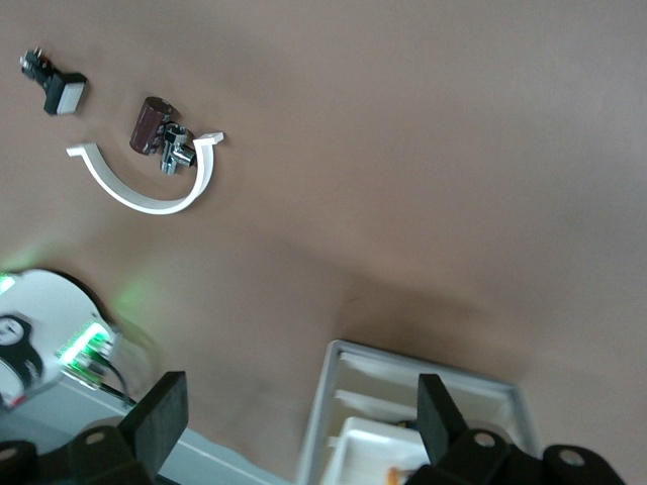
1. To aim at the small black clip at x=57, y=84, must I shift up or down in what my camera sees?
up
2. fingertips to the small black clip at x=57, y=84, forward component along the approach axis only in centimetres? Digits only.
27.2
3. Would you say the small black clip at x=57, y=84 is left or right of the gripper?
left
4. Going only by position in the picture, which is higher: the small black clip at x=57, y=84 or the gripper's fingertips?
the small black clip at x=57, y=84
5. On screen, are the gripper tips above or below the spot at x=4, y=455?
above
